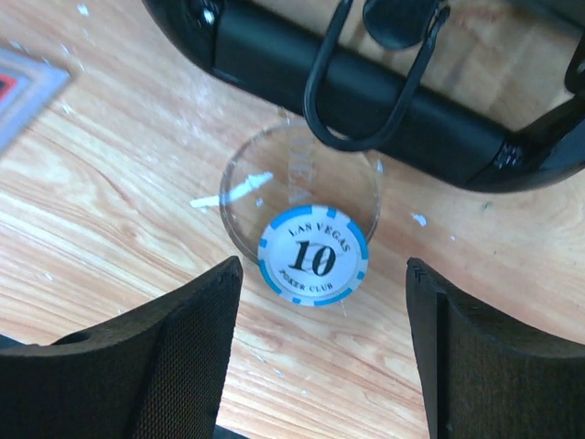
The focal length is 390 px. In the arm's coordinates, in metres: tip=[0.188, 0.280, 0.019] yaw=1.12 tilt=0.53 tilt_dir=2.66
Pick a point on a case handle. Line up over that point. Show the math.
Case handle: at (369, 105)
Going straight down, the gripper lands at: (324, 268)
Offset right in the picture: about 0.014 m
Offset up in the picture: about 0.061 m
Picture right, in the arm's axes = (cos(yaw), sin(yaw)) = (cos(1.12), sin(1.12)) = (0.436, 0.900)
Picture up, in the arm's axes = (-sin(yaw), cos(yaw)) = (-0.900, 0.436)
Move = offset right * picture right + offset up * picture up = 0.014 * (0.436, 0.900) + 0.061 * (-0.900, 0.436) = (-0.049, 0.039) m
Target = tip + move = (0.188, 0.280) + (-0.049, 0.039) = (0.139, 0.319) m
Distance to move = sqrt((-0.049)^2 + 0.039^2) = 0.063 m
Lined up already (within 0.02 m)? 0.063 >= 0.02, so no
